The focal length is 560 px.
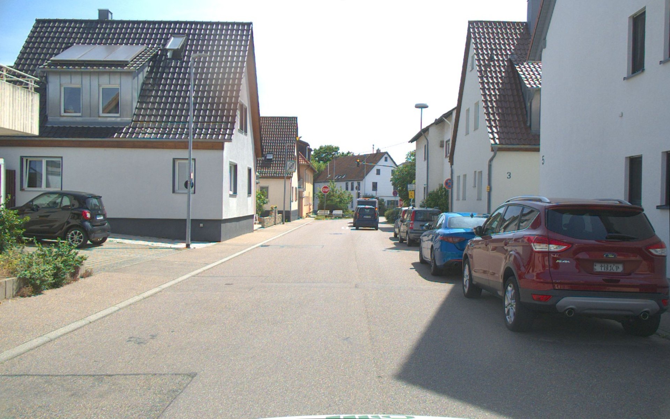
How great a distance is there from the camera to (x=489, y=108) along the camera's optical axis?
22.7 metres

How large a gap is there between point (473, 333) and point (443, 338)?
1.57 ft

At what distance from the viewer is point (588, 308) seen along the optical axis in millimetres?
6450

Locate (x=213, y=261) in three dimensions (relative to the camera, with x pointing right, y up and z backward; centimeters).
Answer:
(-353, -146, -1569)

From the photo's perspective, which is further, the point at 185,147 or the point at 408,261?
the point at 185,147

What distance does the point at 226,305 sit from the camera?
29.1 feet

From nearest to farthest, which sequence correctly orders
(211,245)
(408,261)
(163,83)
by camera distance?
1. (408,261)
2. (211,245)
3. (163,83)

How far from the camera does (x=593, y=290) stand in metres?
6.43

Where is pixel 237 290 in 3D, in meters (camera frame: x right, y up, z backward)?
(-1.93, -1.51, -10.56)

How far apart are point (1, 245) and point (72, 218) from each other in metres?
6.58

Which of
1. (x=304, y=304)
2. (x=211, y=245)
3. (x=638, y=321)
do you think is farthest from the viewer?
(x=211, y=245)

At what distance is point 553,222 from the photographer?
22.1 ft

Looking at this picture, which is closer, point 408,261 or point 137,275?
point 137,275

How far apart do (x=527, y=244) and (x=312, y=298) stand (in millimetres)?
3816

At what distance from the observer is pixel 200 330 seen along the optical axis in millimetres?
7037

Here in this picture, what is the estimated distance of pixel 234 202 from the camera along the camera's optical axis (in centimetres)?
2487

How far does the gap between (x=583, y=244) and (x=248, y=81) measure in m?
23.7

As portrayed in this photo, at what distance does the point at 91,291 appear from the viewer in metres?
9.72

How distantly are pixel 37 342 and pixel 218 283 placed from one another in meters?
5.17

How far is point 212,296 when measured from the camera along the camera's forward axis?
981 centimetres

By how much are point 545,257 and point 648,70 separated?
20.7 ft

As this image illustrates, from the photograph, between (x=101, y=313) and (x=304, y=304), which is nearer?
(x=101, y=313)

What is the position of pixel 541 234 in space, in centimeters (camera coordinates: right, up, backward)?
(241, -32, -676)
